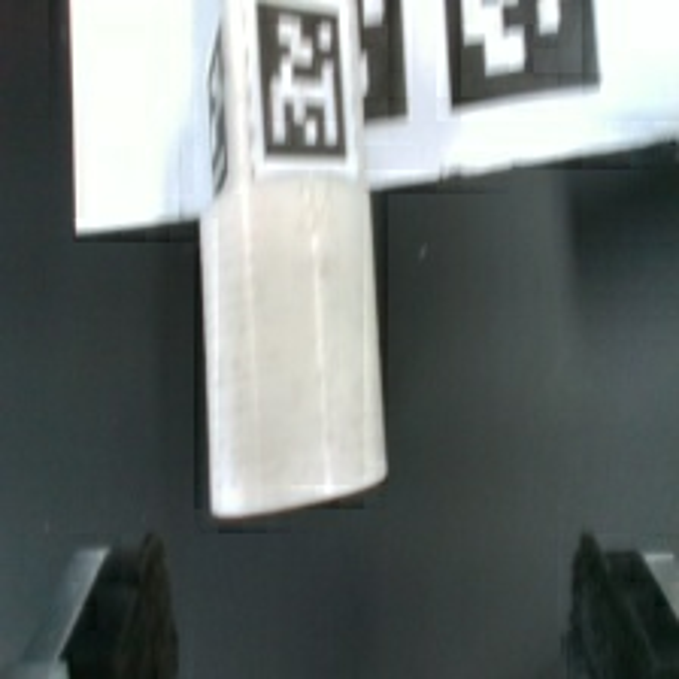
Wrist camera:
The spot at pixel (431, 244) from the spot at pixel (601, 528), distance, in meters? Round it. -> 0.07 meters
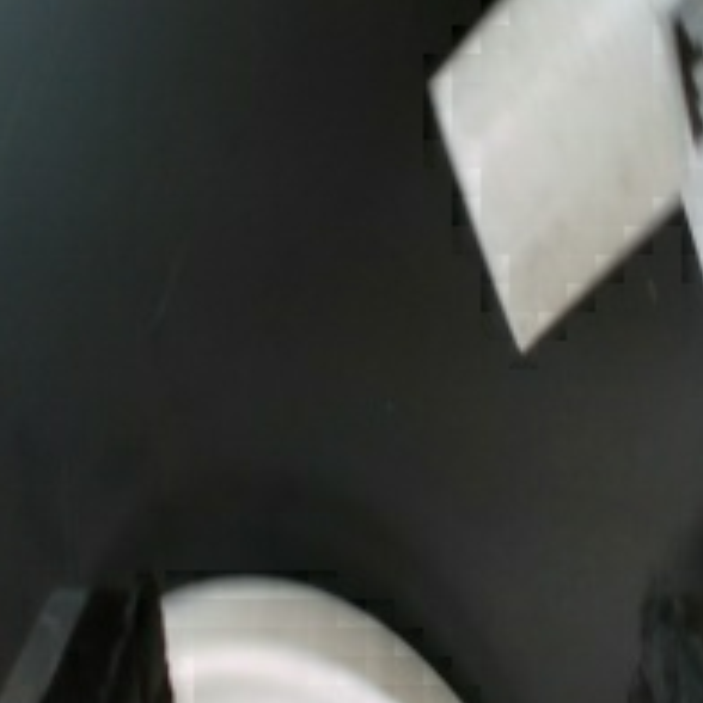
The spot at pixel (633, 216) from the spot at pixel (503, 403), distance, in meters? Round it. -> 0.06 meters
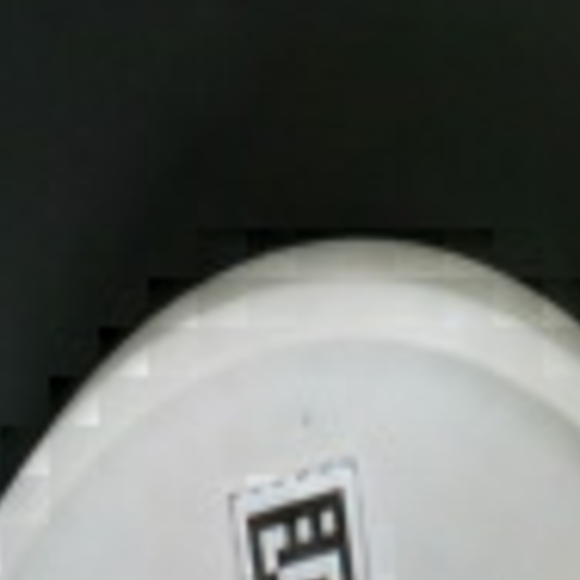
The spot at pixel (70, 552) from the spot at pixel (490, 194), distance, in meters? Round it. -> 0.09 meters
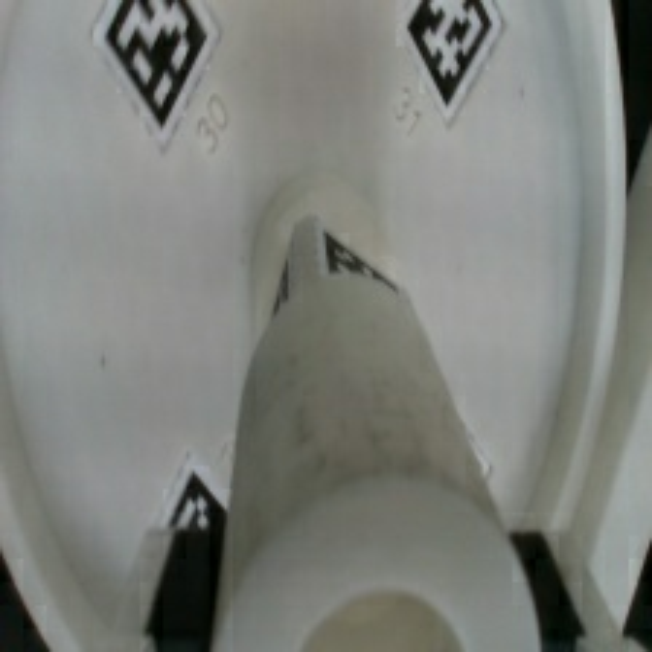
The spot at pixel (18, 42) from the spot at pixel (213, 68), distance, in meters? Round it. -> 0.05 meters
